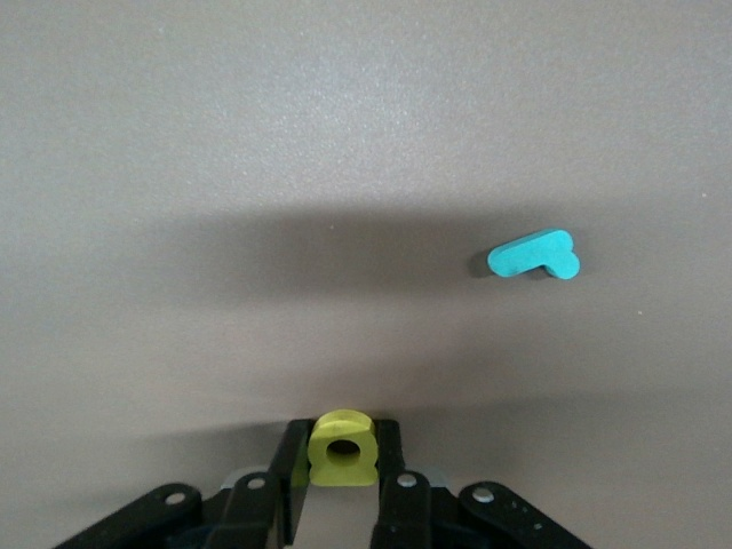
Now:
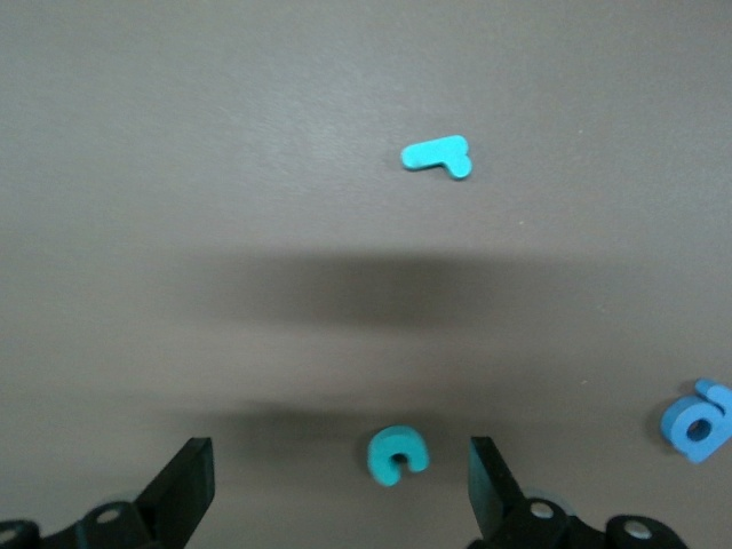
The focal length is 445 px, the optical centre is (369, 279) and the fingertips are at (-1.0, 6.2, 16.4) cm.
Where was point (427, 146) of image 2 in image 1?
[522, 249]
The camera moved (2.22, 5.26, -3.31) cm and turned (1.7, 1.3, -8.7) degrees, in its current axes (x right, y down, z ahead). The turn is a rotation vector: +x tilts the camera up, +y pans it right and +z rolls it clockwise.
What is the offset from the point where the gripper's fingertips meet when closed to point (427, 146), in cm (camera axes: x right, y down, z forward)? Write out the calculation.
In image 1: (522, 249)
Lens distortion: small
Corrected for the turn = (522, 249) rotated by (-1.7, -1.3, 8.7) degrees = (512, 285)
Shift in y = 285 - 146 = 139 px
Pixels from centre = 285 - 279 = 6 px
Depth = (focal length * move down - pixels from centre * move ahead) / shift = (445 * 5.26 - 6 * (-3.31)) / 139 = (2340.7 - (-19.86)) / 139 = 2360.56 / 139 = 17.0 cm
Right of the camera = (x - centre x) * depth / focal length = (427 - 369) * 17.0 / 445 = 2.2 cm
Down from the camera = (y - centre y) * depth / focal length = (146 - 279) * 17.0 / 445 = -5.1 cm
From the fingertips = (right, down, depth) - fingertips = (2.2, -5.1, 17.0) - (-1.0, 6.2, 16.4) = (3.2, -11.3, 0.6) cm
Is that point where the fingertips would close? no
